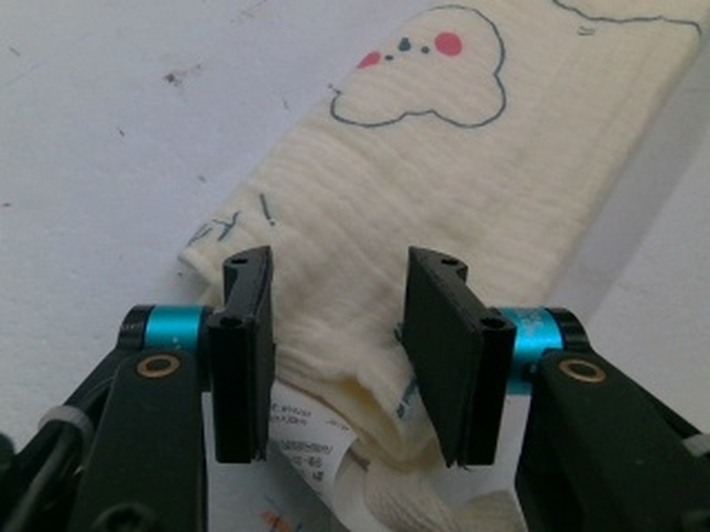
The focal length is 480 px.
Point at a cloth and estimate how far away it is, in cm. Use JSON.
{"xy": [458, 154], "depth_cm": 13.0}
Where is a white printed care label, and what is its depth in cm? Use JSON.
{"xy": [311, 433], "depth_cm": 8.9}
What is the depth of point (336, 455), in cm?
8.6
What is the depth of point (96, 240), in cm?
13.0
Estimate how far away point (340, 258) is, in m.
0.11
